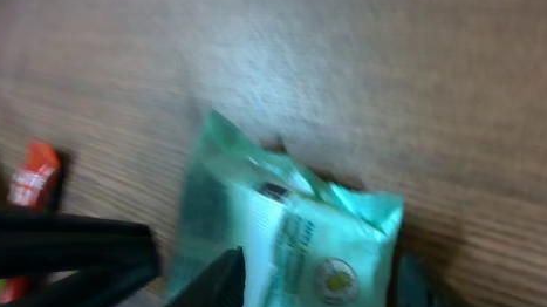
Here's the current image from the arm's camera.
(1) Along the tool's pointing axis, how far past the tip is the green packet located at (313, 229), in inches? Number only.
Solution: 0.3
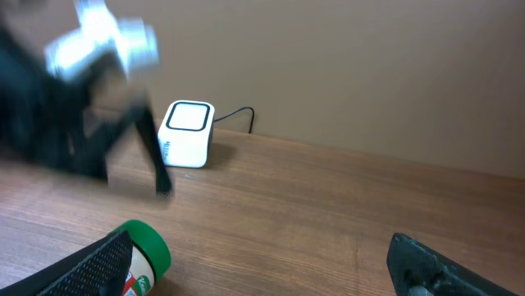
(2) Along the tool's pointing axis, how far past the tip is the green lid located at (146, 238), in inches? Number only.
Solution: 4.6
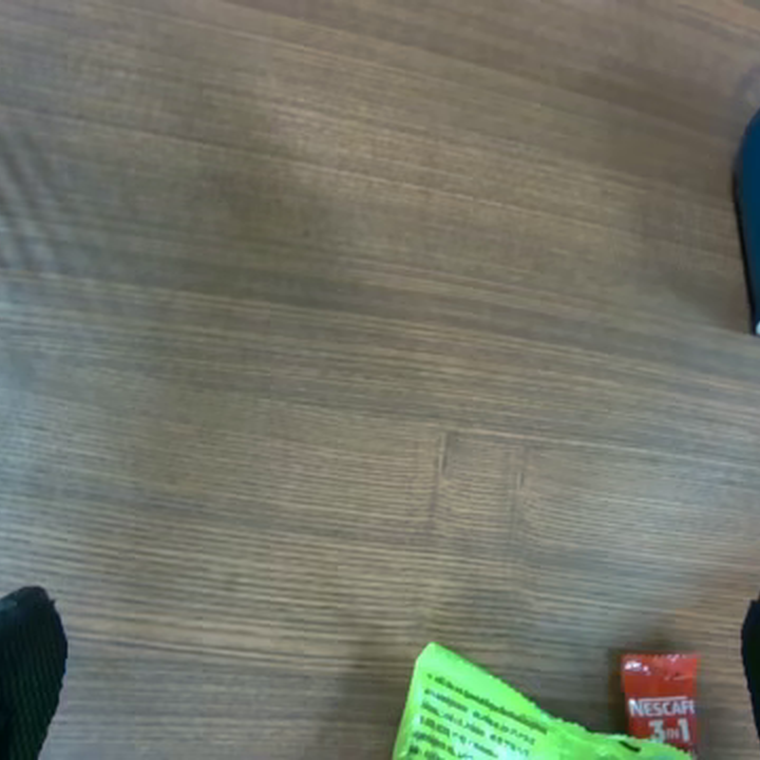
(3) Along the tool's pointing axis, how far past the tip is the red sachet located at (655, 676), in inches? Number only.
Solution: 5.3
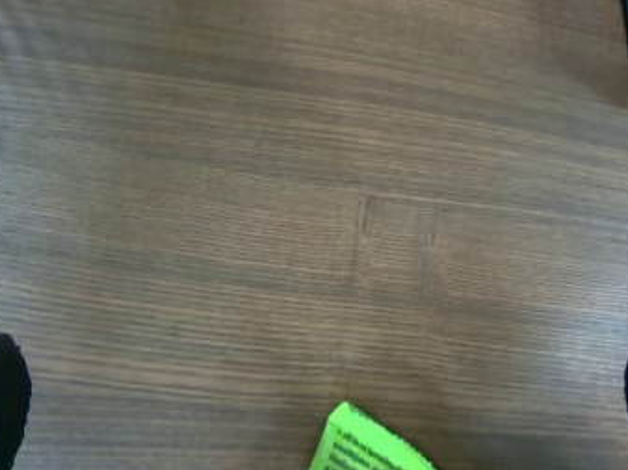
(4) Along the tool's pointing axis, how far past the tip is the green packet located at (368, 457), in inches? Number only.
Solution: 4.2
